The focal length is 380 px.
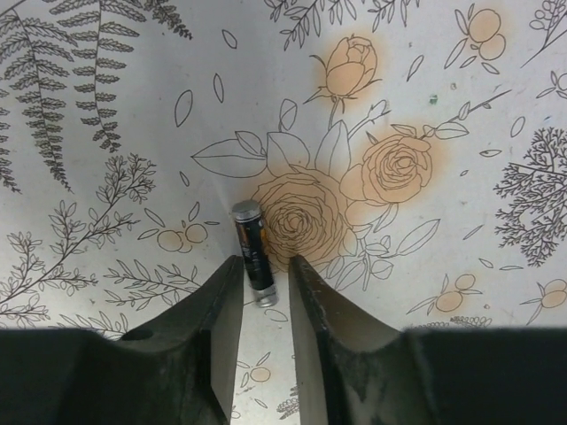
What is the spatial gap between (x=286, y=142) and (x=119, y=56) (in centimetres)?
6.0

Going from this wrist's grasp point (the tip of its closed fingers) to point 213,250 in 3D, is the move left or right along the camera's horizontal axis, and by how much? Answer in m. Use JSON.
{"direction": "left", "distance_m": 0.020}

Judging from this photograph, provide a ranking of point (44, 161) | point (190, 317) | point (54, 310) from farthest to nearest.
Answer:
point (54, 310) > point (44, 161) > point (190, 317)

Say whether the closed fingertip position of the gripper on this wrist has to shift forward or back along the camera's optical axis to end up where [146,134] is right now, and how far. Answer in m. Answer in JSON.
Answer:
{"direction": "back", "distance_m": 0.022}

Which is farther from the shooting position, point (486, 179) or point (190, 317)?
point (486, 179)

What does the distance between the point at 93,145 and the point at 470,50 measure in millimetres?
129

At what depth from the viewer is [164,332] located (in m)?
0.075

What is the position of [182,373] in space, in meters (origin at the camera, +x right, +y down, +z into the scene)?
(-0.012, 0.019, 0.045)

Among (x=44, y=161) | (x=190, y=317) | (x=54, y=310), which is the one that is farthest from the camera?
(x=54, y=310)

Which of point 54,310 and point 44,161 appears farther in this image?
point 54,310

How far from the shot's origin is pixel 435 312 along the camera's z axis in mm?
168

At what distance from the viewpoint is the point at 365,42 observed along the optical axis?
0.405ft

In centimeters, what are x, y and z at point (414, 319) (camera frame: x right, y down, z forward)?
(5.7, 4.7, 16.9)

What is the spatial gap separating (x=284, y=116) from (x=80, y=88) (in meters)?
0.067

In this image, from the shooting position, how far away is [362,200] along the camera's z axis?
0.145m

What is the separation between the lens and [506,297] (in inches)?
6.64

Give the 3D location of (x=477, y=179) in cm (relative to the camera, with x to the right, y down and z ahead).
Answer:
(7.2, -1.2, 14.6)

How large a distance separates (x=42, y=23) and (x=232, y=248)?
95 mm

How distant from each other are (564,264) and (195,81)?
0.166 metres

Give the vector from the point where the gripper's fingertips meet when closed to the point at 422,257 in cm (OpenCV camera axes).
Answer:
(6.3, -0.2, 0.8)

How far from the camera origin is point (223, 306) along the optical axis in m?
0.094

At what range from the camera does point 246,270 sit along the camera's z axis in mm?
149

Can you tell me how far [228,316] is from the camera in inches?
3.44

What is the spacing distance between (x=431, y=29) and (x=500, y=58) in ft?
0.088

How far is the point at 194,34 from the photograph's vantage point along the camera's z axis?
4.62 inches

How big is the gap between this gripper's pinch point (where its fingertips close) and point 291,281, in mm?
22

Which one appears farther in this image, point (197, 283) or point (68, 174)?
point (197, 283)
